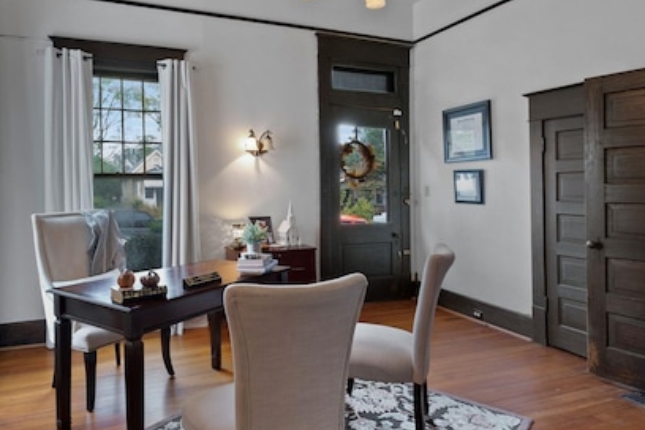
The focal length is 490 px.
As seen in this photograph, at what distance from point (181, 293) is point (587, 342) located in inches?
120

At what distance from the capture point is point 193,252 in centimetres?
445

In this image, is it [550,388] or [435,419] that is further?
[550,388]

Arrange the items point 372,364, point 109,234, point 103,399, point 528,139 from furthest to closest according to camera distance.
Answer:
1. point 528,139
2. point 109,234
3. point 103,399
4. point 372,364

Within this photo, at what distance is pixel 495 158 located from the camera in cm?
476

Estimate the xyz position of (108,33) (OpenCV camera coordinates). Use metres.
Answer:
(-1.93, -1.63, 4.21)

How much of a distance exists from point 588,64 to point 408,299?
3060 mm

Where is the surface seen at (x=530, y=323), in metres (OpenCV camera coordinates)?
(1.78, 0.93, 4.46)

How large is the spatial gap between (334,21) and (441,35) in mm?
1175

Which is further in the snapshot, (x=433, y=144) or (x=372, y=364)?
(x=433, y=144)

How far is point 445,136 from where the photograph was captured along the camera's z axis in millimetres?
5350

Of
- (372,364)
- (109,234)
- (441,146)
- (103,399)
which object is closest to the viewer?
(372,364)

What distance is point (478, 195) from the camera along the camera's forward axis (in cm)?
494

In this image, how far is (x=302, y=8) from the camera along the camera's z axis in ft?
16.8

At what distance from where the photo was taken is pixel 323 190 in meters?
5.33

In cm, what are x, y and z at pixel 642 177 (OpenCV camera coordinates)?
(204, -25, 333)

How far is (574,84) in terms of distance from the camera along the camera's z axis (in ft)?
13.1

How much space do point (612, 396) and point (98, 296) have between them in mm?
3175

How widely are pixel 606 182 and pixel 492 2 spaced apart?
7.20 feet

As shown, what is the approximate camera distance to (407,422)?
287 cm

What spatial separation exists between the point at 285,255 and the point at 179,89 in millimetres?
1848

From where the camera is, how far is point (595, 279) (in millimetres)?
3625

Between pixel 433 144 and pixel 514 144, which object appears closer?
pixel 514 144
